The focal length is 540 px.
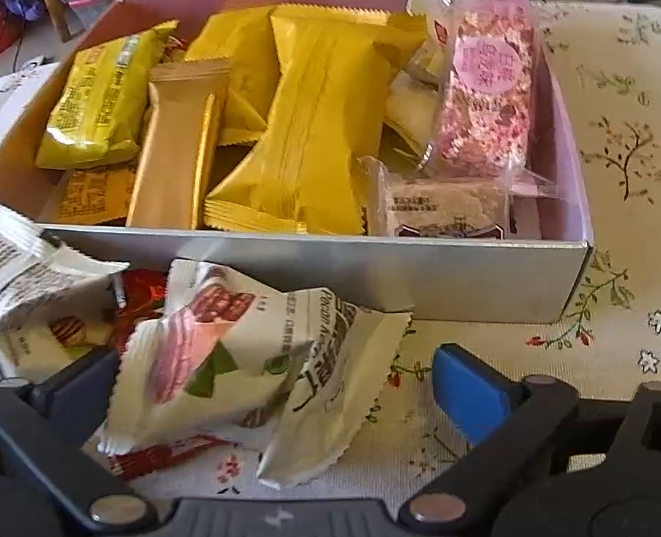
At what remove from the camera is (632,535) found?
0.050 meters

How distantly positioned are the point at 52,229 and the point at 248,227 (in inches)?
2.93

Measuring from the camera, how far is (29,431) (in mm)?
70

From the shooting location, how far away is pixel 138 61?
0.242 m

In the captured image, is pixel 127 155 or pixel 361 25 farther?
pixel 127 155

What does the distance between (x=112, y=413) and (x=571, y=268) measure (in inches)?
5.49

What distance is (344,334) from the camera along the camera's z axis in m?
0.153

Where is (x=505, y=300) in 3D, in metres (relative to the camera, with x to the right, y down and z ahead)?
(0.059, 0.011, 0.176)

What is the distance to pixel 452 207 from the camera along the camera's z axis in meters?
0.171

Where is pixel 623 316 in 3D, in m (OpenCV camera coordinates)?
(0.111, 0.019, 0.182)

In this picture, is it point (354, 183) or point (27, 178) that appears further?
point (27, 178)

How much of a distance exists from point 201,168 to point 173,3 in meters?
0.154

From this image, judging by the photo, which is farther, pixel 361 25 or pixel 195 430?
pixel 361 25

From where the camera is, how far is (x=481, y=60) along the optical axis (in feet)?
0.641

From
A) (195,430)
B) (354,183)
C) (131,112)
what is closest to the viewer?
(195,430)

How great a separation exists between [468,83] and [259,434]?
146 mm

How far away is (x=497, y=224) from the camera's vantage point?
170 mm

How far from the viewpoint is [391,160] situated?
0.227 metres

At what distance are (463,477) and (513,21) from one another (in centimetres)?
19.4

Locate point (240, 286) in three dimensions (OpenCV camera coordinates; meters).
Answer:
(-0.025, 0.005, 0.149)

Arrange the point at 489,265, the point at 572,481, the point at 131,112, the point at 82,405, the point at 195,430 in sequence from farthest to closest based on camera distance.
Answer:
the point at 131,112, the point at 489,265, the point at 195,430, the point at 82,405, the point at 572,481

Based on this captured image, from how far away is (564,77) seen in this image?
263mm

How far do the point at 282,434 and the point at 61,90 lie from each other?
0.228 m
